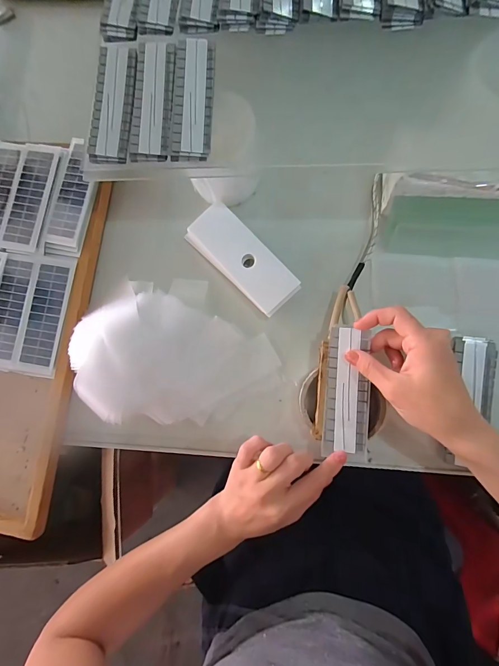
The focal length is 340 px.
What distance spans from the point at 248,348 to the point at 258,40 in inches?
13.08

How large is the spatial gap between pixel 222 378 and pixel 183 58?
349mm

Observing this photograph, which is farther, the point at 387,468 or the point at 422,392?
the point at 387,468

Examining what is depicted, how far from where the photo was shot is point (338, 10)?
33.8 centimetres

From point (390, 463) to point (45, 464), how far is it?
1.301ft

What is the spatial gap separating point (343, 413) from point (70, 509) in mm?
990

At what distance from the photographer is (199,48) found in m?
0.358

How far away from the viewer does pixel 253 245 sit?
393 millimetres

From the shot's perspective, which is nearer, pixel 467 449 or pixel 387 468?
pixel 467 449

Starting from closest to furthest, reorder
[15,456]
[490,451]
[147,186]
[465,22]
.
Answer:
[490,451] < [465,22] < [15,456] < [147,186]

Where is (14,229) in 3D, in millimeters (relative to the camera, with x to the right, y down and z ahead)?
(-307, -136, 442)

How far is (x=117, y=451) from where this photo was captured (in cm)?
63.7

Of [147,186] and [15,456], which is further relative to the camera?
[147,186]

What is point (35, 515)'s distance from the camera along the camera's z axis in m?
0.393

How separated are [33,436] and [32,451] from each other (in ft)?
0.066

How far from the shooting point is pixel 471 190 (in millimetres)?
338

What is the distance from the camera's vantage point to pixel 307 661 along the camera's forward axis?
274mm

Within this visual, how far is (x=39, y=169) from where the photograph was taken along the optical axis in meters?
0.448

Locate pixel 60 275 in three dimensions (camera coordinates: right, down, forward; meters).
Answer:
(-0.239, -0.073, 0.429)

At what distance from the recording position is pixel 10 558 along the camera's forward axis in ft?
2.550

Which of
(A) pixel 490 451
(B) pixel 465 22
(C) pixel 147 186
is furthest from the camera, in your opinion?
(C) pixel 147 186

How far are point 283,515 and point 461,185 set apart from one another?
36.5 cm

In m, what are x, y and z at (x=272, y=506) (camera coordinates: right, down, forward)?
(0.021, 0.160, 0.312)
